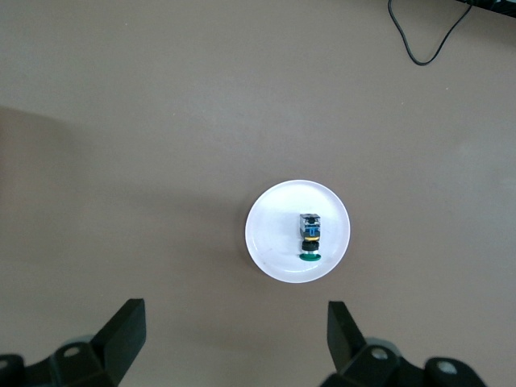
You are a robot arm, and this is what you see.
Is my end effector aligned on the white plate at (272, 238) inside 4 cm?
Answer: no
